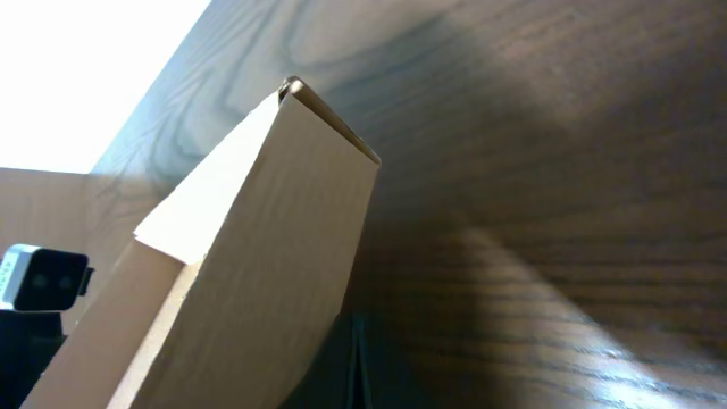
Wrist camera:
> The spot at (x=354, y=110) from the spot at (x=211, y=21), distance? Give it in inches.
Around 8.2 inches.
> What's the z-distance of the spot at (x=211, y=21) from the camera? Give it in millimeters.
Roughly 305 millimeters.
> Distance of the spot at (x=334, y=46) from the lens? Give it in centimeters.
18.7 centimeters.
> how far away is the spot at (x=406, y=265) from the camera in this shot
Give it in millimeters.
That's 151 millimeters.
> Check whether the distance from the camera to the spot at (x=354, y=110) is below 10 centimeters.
No
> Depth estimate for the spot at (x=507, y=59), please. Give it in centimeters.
Somewhere near 12.1 centimeters.
